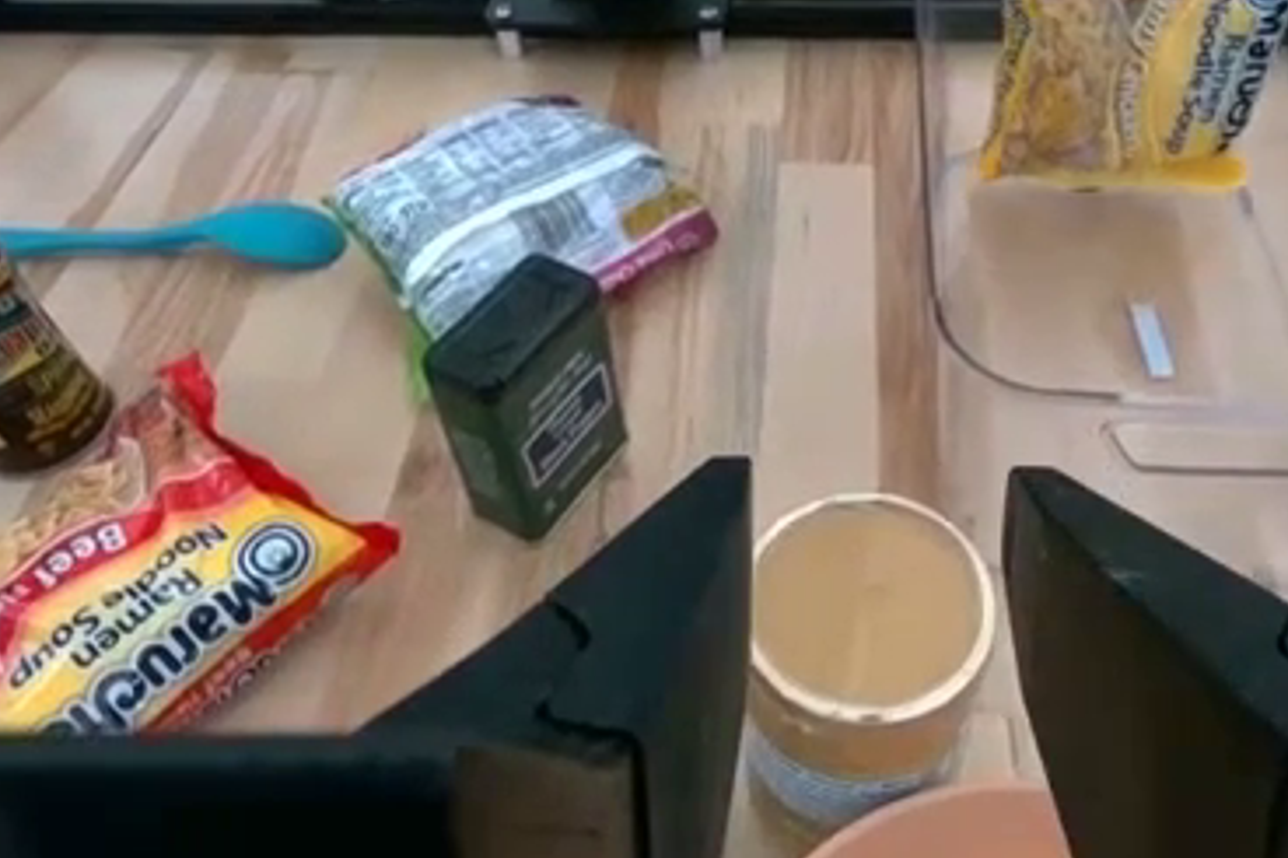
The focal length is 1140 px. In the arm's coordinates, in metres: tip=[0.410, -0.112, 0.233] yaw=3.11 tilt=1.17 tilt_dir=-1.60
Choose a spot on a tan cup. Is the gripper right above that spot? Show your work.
Tan cup: pixel (862, 618)
Spot straight below the gripper: below the picture
Error right in the picture ≈ 0.009 m
Error up in the picture ≈ 0.070 m
Picture right, in the arm's axes = (cos(yaw), sin(yaw)) = (cos(3.11), sin(3.11)) = (-1.000, 0.032)
Picture up, in the arm's axes = (-sin(yaw), cos(yaw)) = (-0.032, -1.000)
Move = error right × picture right + error up × picture up = 0.009 × (-1.000, 0.032) + 0.070 × (-0.032, -1.000) = (-0.011, -0.070) m
Goal = tip + move = (0.410, -0.112) + (-0.011, -0.070) = (0.399, -0.182) m
Length of the move = √((-0.011)² + (-0.070)²) = 0.071 m
Lined up (within 0.02 m)? 0.071 ≥ 0.02, so no
